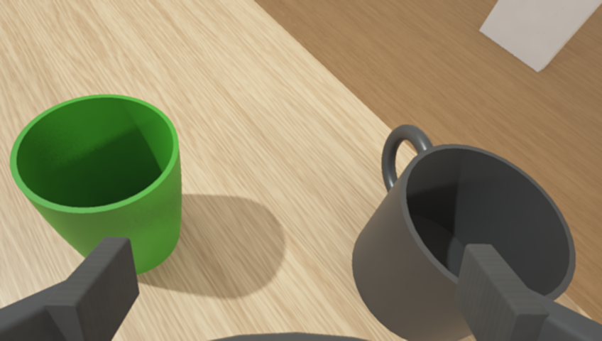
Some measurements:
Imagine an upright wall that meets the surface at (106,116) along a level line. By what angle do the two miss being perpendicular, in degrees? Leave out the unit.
89
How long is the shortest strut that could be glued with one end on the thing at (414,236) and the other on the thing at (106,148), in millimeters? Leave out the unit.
103
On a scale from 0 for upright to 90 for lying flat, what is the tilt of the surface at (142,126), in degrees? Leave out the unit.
2
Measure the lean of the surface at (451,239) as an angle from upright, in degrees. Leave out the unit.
89
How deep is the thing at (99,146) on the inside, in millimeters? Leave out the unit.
79
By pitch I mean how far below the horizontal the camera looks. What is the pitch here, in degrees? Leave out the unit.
52
